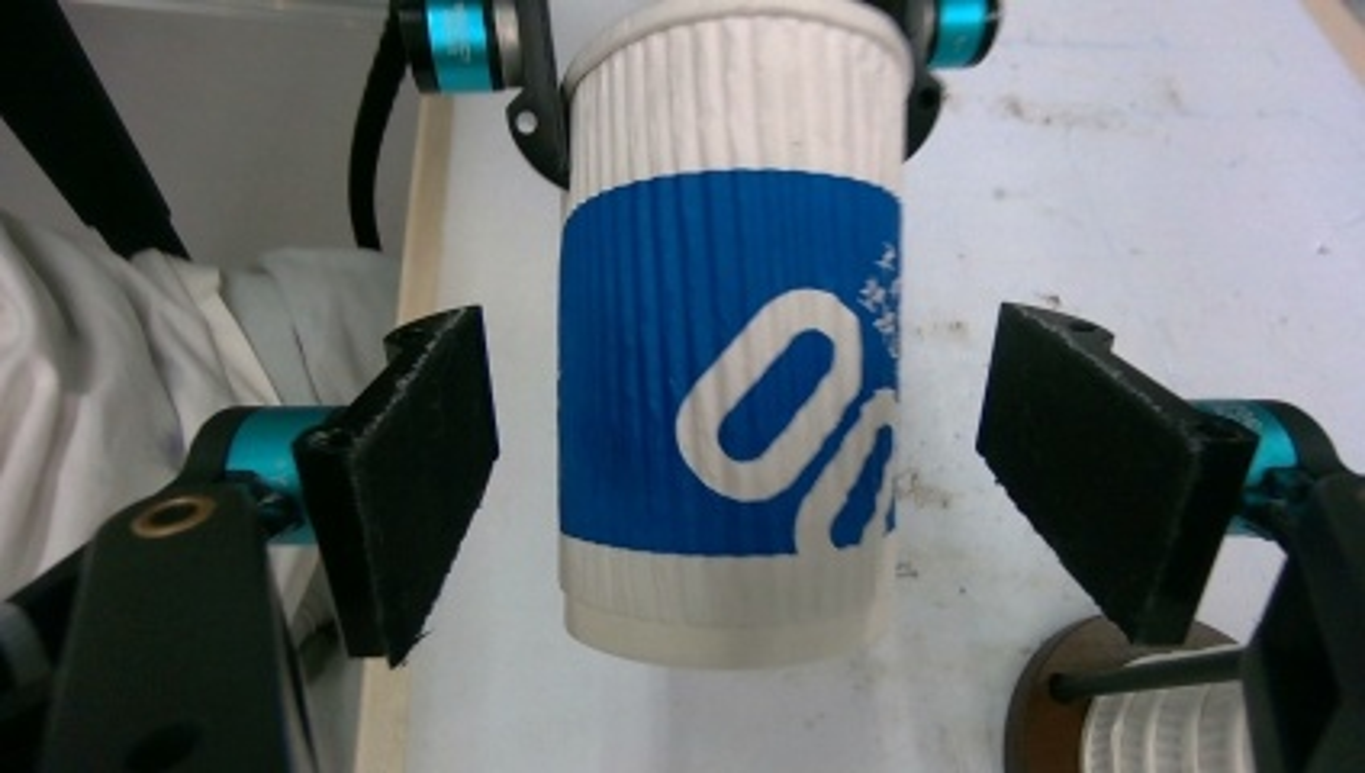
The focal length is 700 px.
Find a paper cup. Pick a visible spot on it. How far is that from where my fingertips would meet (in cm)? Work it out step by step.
Where the fingertips would meet: pixel (737, 426), depth ≈ 11.2 cm
Paper cup: pixel (732, 265), depth ≈ 10.3 cm
Ahead = object depth − fingertip depth = 10.3 − 11.2 = -0.9 cm
Right of the fingertips ≈ -0.1 cm
Down from the fingertips ≈ -2.4 cm
Total distance = √(ahead² + right² + down²) = √((-0.9)² + (-0.1)² + (-2.4)²) = 2.6 cm
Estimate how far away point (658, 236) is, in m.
0.106
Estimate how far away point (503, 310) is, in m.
0.270
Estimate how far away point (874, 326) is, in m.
0.108
